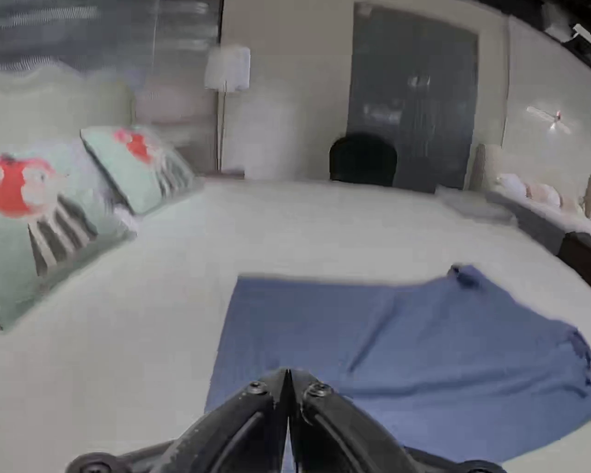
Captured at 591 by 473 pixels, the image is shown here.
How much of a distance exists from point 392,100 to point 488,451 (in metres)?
2.883

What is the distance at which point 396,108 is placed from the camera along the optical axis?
2423 millimetres

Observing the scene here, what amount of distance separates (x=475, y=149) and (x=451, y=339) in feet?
10.004

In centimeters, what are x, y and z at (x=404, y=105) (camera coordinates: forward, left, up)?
(240.0, -112.4, 139.1)

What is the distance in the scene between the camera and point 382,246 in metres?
0.619

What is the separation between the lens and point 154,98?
149.7 centimetres

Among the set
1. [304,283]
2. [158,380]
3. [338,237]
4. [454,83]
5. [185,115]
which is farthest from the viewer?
[454,83]

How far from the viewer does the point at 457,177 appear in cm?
263.1

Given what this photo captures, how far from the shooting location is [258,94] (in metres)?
2.441

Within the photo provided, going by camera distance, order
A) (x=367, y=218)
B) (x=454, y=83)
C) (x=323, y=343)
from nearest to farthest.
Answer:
(x=323, y=343)
(x=367, y=218)
(x=454, y=83)

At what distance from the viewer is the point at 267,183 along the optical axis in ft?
3.869

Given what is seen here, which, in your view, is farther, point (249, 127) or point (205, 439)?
point (249, 127)

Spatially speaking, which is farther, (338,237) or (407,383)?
(338,237)

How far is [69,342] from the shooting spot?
26.8 centimetres

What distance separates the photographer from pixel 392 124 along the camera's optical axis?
2493 mm

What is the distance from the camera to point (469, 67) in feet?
6.927

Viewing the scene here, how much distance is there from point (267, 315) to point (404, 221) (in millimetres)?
617

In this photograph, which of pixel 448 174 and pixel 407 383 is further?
pixel 448 174

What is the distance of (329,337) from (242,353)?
11.7 centimetres

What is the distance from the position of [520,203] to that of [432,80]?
1527 mm

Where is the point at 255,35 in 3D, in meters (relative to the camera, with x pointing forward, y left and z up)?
(2.221, 0.411, 2.106)

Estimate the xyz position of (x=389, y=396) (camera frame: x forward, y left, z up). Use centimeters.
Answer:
(24.3, -10.6, -17.5)

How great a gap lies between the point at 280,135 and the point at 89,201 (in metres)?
2.328
